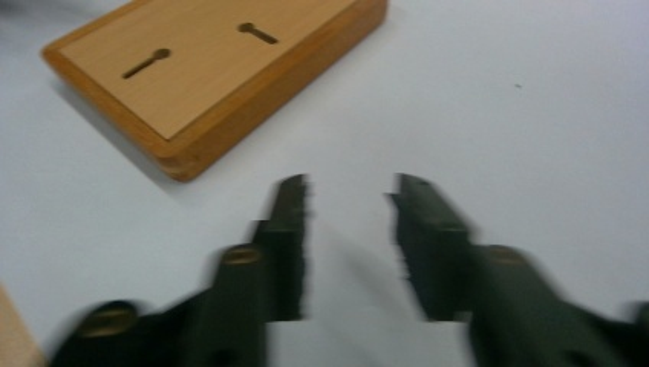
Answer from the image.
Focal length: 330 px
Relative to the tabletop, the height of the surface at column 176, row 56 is 2.1 centimeters.
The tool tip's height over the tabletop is 3.3 centimeters.
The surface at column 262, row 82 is 2.1 centimeters above the tabletop.
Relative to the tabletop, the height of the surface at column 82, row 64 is 2.1 centimeters.
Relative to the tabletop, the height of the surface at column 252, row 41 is 2.2 centimeters.
